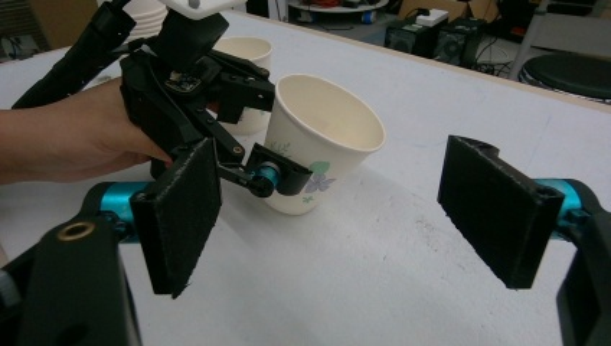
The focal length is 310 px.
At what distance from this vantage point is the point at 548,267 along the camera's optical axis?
20.5 cm

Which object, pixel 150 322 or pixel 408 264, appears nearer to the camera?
pixel 150 322

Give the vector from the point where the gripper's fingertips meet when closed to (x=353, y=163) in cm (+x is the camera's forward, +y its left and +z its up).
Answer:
(8.7, -2.2, 1.2)

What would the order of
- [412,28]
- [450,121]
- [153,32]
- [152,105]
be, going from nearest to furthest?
[152,105], [450,121], [153,32], [412,28]

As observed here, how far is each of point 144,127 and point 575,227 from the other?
0.641 ft

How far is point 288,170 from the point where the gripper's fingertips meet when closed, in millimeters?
77

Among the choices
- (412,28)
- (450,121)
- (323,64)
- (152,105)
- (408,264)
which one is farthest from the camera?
(412,28)

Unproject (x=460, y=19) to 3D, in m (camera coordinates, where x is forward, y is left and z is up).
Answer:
(1.677, -0.836, 0.825)

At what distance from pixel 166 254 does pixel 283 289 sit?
0.137m

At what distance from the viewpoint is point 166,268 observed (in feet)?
0.233

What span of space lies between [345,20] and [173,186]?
3.292 meters

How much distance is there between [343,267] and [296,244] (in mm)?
37

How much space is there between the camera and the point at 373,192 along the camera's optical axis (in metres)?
0.258

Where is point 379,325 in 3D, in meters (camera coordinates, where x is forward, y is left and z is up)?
(0.178, -0.042, -0.087)

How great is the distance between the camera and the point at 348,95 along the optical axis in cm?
23.3

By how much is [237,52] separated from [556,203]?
0.313m

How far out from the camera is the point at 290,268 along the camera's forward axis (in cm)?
20.6

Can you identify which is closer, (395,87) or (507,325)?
(507,325)

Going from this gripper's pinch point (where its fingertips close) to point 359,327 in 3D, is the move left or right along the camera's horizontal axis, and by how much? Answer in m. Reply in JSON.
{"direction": "right", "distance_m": 0.022}

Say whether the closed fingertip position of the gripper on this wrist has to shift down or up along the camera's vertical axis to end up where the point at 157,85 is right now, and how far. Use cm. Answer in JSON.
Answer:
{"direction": "up", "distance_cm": 5.6}

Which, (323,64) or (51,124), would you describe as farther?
(323,64)

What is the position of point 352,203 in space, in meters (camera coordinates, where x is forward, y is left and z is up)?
(0.249, -0.037, -0.025)

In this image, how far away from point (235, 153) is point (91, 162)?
0.102 m

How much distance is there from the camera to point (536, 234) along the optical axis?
70mm

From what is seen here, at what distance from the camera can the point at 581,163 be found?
28.5cm

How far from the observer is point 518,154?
295mm

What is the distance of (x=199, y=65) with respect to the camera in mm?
220
